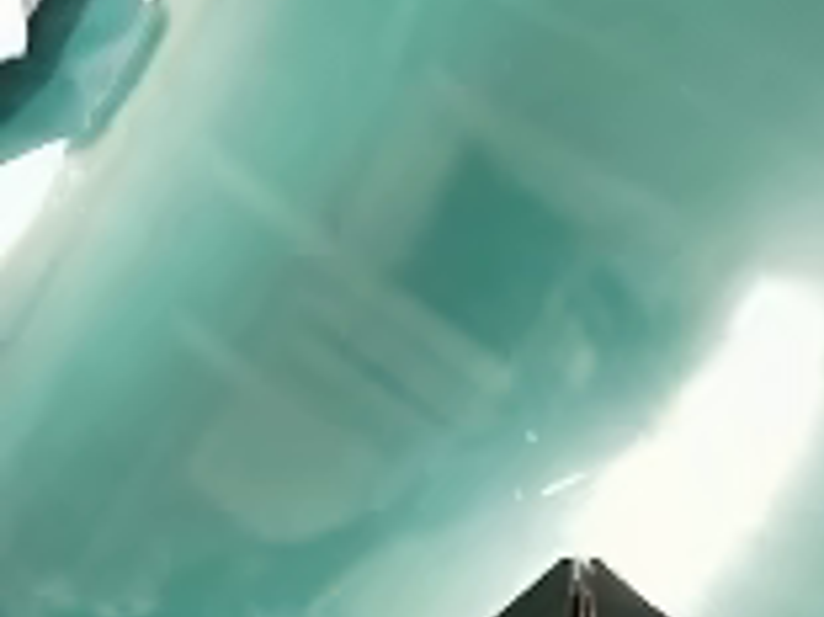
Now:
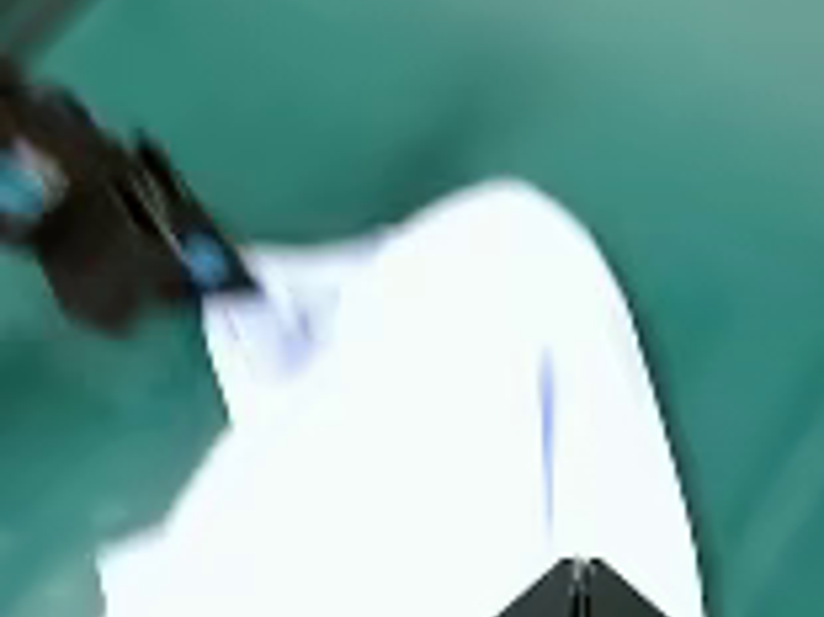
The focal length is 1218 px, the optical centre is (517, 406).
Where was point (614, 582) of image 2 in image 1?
on the gripper
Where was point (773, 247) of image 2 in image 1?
out of view
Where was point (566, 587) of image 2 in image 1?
on the gripper
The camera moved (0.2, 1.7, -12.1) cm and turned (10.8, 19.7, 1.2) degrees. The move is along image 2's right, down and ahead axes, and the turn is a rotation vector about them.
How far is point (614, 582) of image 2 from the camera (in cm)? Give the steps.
Same point in image 1: it moves with the camera, so can't triangulate
Depth ≈ 15.7 cm
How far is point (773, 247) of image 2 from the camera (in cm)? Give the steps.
Same point in image 1: out of view, so can't triangulate
Depth ≈ 56.6 cm
